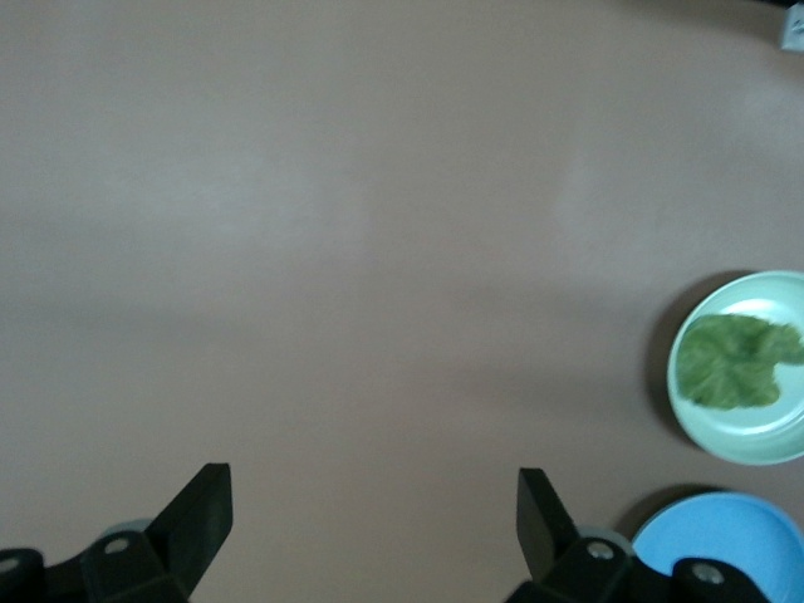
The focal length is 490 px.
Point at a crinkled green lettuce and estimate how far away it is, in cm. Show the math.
Location: (730, 352)
Edge pixels: (739, 315), (739, 407)
Span in the image = 407 - 315 = 92 px
Real span ≈ 9.8 cm
Depth = focal length × real span / span in the image = 490 × 9.8 / 92 = 52.2 cm
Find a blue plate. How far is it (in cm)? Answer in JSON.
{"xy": [735, 528], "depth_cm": 52.2}
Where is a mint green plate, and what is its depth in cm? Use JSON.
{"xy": [749, 436], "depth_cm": 51.3}
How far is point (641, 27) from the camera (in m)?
0.469
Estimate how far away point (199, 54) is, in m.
0.476
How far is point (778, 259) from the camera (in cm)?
49.5
